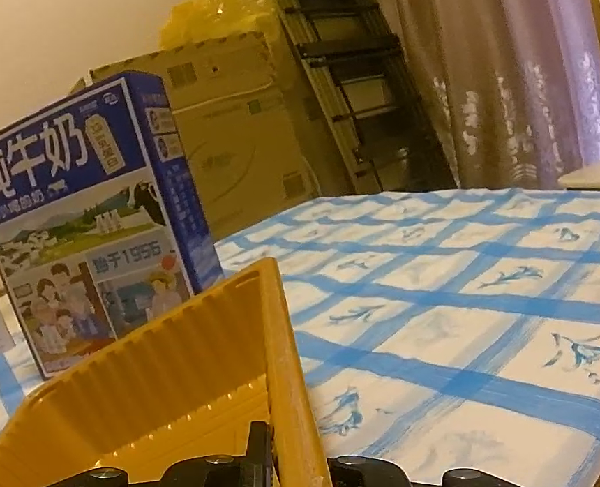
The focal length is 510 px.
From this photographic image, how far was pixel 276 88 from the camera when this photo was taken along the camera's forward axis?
109.8 centimetres

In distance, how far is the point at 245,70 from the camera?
1.050m

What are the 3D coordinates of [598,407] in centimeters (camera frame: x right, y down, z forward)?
(16.6, 8.5, 24.4)

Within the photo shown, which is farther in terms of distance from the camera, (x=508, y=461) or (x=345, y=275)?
(x=345, y=275)

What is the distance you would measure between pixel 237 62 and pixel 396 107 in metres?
0.941

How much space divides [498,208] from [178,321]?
53.4cm

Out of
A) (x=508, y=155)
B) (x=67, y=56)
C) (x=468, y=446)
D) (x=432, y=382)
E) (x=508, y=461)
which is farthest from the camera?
(x=508, y=155)

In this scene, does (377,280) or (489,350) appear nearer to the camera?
(489,350)

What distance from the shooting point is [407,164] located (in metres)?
1.856

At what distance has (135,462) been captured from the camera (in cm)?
28.6

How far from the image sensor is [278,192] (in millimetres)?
1117

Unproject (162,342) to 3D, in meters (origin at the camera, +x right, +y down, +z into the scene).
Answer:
(-0.086, 0.061, 0.314)

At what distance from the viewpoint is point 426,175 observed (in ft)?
6.253

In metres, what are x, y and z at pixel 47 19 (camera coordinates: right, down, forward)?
(-0.709, -0.668, 1.283)

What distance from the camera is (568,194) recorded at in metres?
0.669

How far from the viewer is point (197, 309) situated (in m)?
0.314

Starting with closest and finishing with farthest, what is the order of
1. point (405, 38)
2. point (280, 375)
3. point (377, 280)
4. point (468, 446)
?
1. point (280, 375)
2. point (468, 446)
3. point (377, 280)
4. point (405, 38)

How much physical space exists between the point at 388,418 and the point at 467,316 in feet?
0.472

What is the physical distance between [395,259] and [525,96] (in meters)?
1.201

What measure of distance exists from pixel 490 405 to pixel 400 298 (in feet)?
0.687

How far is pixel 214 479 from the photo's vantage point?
3.58 inches

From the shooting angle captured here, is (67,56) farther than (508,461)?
Yes

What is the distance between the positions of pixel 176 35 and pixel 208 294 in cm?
124.2
